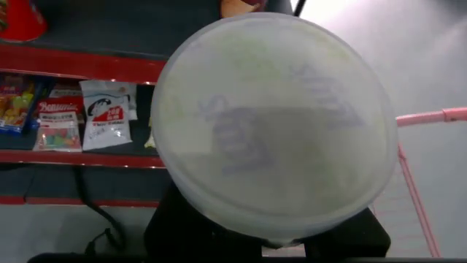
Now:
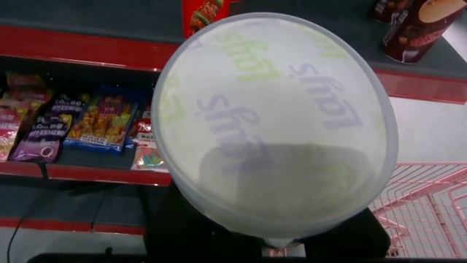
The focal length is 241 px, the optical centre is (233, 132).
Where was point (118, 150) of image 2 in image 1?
[18, 131]
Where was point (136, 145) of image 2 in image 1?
[38, 125]
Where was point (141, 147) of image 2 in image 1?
[42, 128]
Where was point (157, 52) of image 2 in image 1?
out of view
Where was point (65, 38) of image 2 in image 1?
out of view
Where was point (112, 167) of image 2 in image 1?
[12, 148]
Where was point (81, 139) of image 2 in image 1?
out of view
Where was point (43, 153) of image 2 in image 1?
out of view
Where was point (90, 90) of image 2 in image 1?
out of view
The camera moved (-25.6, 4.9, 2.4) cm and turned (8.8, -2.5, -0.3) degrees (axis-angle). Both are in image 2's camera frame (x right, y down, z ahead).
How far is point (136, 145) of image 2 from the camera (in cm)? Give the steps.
Match in image 1: (38, 125)
Lens distortion: small
Corrected for the turn = (38, 125) rotated by (-8.8, 2.5, 0.3) degrees = (54, 161)
Parallax in x = 54 - 136 = -82 px
Pixels from centre = 54 - 233 = -179 px
Depth = (focal length × move right - pixels from centre × move ahead) / parallax = (241 × (-25.6) - (-179) × 2.4) / (-82) = (-6169.6 - (-429.6)) / (-82) = -5740 / (-82) = 70.0 cm
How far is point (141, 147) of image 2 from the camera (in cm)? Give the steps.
Match in image 1: (42, 128)
Lens distortion: small
Corrected for the turn = (42, 128) rotated by (-8.8, 2.5, 0.3) degrees = (57, 164)
Parallax in x = 57 - 141 = -84 px
Pixels from centre = 57 - 233 = -176 px
Depth = (focal length × move right - pixels from centre × move ahead) / parallax = (241 × (-25.6) - (-176) × 2.4) / (-84) = (-6169.6 - (-422.4)) / (-84) = -5747.2 / (-84) = 68.4 cm
